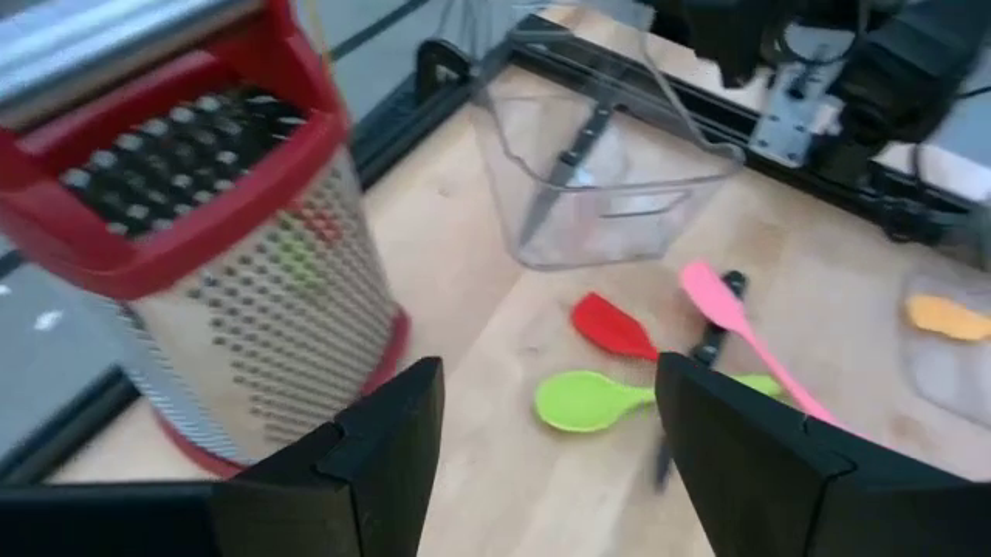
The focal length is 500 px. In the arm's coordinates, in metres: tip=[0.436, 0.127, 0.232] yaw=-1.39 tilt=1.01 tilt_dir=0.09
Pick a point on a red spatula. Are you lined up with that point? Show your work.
Red spatula: at (613, 331)
Where the gripper would land, going straight down: below the picture
Error right in the picture ≈ 0.108 m
Error up in the picture ≈ 0.157 m
Picture right, in the arm's axes = (cos(yaw), sin(yaw)) = (cos(-1.39), sin(-1.39)) = (0.180, -0.984)
Picture up, in the arm's axes = (-sin(yaw), cos(yaw)) = (0.984, 0.180)
Move = error right · picture right + error up · picture up = 0.108 · (0.180, -0.984) + 0.157 · (0.984, 0.180) = (0.174, -0.078) m
New position = tip + move = (0.436, 0.127) + (0.174, -0.078) = (0.610, 0.049) m
Length of the move = √(0.174² + (-0.078)²) = 0.191 m
Lined up (within 0.02 m)? 0.191 ≥ 0.02, so no
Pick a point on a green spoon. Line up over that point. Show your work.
Green spoon: at (582, 401)
Where the gripper would land, going straight down: below the picture
Error right in the picture ≈ 0.076 m
Error up in the picture ≈ 0.096 m
Picture right, in the arm's axes = (cos(yaw), sin(yaw)) = (cos(-1.39), sin(-1.39)) = (0.180, -0.984)
Picture up, in the arm's axes = (-sin(yaw), cos(yaw)) = (0.984, 0.180)
Move = error right · picture right + error up · picture up = 0.076 · (0.180, -0.984) + 0.096 · (0.984, 0.180) = (0.108, -0.058) m
New position = tip + move = (0.436, 0.127) + (0.108, -0.058) = (0.544, 0.069) m
Length of the move = √(0.108² + (-0.058)²) = 0.123 m
Lined up before the move (within 0.02 m)? 0.123 ≥ 0.02, so no
